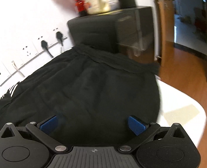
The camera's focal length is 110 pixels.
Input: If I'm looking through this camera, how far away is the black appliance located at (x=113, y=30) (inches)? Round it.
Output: 12
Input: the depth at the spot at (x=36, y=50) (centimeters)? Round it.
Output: 42
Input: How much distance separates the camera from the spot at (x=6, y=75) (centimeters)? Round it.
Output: 36
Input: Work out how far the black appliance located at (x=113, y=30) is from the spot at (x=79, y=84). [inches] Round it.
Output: 7
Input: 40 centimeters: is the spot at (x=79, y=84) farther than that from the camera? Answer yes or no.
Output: no
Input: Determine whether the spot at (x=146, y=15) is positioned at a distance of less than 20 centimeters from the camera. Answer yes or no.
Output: no
